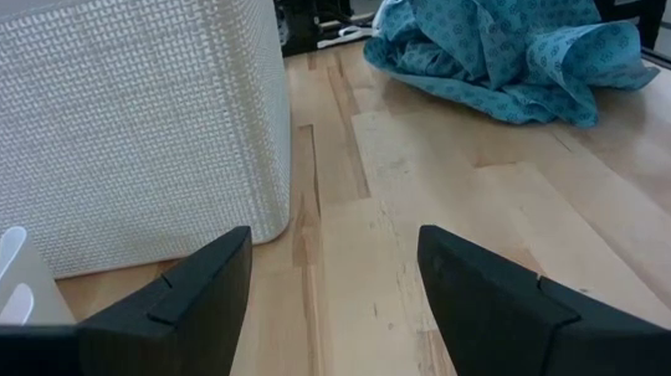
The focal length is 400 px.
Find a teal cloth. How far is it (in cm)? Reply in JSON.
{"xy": [497, 41], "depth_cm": 37.7}
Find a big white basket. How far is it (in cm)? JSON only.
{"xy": [93, 102], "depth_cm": 25.2}
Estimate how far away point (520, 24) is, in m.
0.378
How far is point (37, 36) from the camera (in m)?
0.229
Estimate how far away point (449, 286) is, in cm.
8.7
